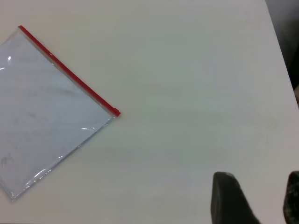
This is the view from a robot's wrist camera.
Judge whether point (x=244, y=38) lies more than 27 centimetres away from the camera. yes
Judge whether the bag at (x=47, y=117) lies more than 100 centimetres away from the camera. no
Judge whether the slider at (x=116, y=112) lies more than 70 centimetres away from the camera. no
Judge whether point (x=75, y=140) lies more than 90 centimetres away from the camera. no
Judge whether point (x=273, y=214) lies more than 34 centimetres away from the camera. yes
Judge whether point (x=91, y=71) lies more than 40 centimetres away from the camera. yes
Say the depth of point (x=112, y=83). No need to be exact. 59 centimetres
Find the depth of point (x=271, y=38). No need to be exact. 65 centimetres
